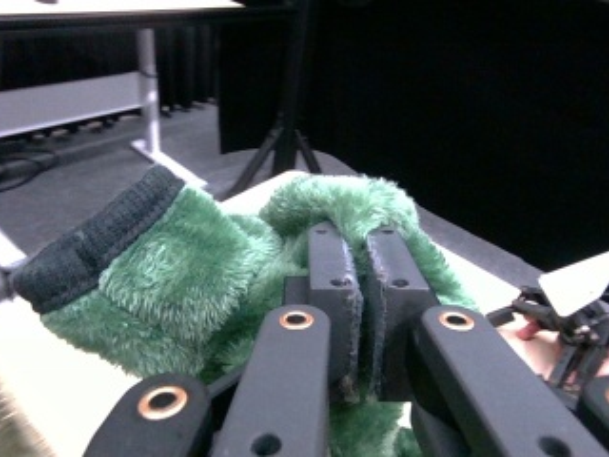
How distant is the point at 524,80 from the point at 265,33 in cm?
95.0

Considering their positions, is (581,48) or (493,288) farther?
(581,48)

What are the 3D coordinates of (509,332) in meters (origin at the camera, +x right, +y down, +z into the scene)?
(0.266, 0.135, 0.528)

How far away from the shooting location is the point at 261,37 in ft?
5.243

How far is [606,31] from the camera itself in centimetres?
99.5

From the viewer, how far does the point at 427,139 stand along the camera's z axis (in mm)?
1465

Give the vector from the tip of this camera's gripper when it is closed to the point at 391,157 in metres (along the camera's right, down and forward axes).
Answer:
(0.327, -0.287, 1.495)

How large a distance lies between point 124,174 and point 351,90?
106.1 centimetres

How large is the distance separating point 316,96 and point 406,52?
47.5 centimetres

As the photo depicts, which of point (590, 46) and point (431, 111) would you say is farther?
point (431, 111)

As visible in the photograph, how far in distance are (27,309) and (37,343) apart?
0.162ft

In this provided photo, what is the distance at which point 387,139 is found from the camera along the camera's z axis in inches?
62.65

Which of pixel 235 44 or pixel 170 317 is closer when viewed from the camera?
pixel 170 317

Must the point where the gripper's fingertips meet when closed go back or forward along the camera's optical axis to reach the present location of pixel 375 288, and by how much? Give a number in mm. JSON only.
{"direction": "back", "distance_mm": 27}

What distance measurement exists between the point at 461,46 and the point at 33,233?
5.190 feet

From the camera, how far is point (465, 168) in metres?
1.403

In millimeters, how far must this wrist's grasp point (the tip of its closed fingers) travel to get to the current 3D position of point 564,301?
393

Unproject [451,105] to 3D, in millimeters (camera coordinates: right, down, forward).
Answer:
(488, -406, 1351)

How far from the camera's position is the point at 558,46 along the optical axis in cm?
107.7

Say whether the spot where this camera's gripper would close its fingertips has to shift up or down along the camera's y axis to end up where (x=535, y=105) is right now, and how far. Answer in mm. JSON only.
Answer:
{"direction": "up", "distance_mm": 363}

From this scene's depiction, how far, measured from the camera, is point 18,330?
1.401ft

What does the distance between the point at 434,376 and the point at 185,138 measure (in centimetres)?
230.0

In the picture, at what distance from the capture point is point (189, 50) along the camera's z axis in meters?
2.368

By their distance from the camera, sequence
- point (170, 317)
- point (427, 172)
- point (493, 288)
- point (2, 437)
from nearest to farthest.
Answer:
point (170, 317) → point (2, 437) → point (493, 288) → point (427, 172)

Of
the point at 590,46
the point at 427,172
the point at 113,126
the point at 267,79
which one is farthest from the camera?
the point at 113,126

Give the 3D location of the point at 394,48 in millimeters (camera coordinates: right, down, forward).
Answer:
(314, -624, 1422)

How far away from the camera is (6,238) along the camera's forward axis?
54.57 inches
